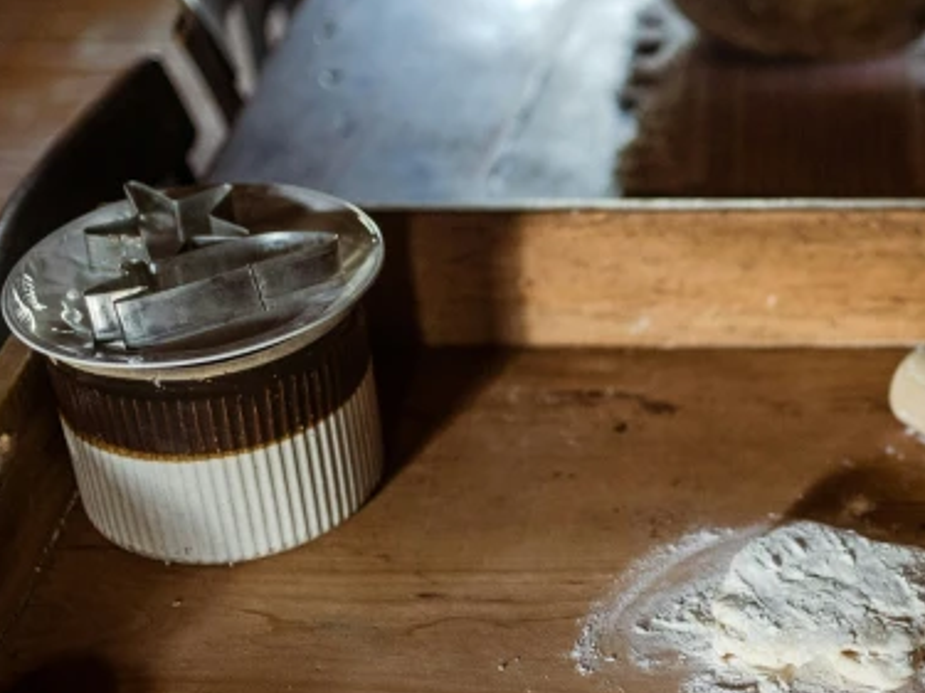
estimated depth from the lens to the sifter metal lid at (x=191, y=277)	1.30 m
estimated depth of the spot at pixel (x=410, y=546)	1.36 m
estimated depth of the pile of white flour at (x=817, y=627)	1.30 m
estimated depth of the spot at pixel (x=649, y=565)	1.35 m
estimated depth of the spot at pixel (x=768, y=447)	1.45 m
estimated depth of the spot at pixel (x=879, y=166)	1.74 m
